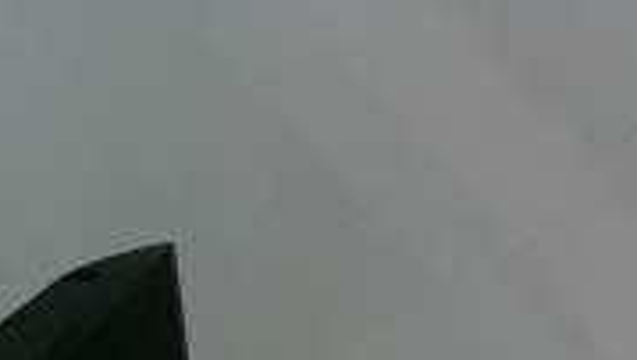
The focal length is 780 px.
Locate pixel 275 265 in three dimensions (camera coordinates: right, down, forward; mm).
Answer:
(-16, 35, 324)

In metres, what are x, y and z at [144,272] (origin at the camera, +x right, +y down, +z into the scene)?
(-0.018, 0.010, 0.087)

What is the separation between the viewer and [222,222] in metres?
0.325

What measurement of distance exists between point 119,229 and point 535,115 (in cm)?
17.4

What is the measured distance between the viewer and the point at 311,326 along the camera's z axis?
32.5 centimetres

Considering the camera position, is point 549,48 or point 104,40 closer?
point 549,48

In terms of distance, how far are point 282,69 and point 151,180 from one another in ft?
0.228

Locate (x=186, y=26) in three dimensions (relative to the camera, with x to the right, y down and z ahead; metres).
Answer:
(-0.049, -0.059, 0.318)

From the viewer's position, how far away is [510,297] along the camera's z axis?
0.310 m

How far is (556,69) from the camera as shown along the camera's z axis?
29.7 centimetres

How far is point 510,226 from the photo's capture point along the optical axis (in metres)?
0.307

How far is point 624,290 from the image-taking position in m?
0.302

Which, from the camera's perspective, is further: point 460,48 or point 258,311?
point 258,311

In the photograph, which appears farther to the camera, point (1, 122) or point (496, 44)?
point (1, 122)

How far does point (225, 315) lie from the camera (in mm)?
330

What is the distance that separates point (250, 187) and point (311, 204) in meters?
0.025

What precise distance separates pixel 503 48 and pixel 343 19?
63 millimetres

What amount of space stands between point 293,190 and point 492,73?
9.2cm

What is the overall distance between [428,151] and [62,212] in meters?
0.150

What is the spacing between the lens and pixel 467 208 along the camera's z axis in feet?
1.014

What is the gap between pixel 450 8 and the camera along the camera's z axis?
301 mm
